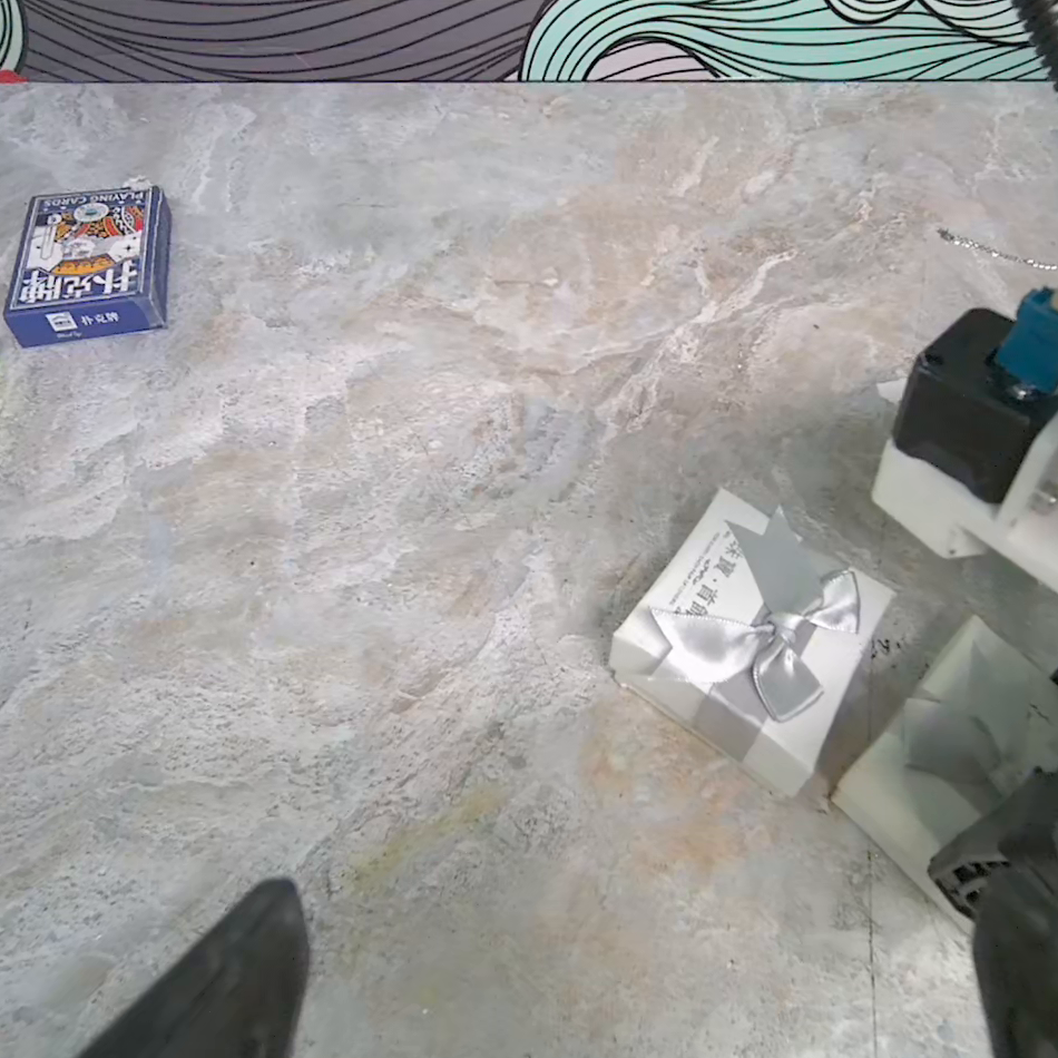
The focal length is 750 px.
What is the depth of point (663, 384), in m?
0.363
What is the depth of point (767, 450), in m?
0.345
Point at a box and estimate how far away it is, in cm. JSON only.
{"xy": [91, 262], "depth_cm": 35.4}
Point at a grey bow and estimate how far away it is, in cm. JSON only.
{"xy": [812, 591], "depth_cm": 25.4}
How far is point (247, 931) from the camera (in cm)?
8.2
